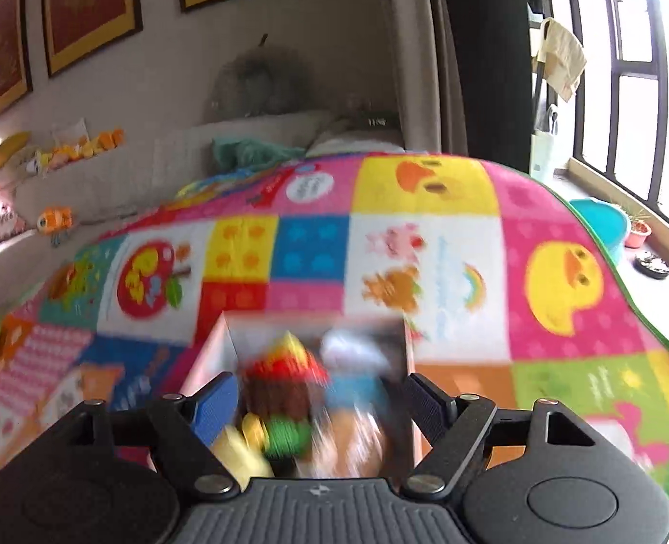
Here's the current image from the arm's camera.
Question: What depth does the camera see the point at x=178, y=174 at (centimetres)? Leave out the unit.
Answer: 114.3

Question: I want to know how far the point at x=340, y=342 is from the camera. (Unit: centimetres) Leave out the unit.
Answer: 33.6

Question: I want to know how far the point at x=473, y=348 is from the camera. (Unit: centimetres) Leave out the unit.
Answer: 38.3

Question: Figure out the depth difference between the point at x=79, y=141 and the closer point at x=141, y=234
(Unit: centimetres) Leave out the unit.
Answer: 81.8

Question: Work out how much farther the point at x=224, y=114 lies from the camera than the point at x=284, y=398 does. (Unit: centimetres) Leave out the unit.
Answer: 88.3

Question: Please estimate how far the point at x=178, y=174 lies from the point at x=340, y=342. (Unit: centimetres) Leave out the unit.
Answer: 105.8

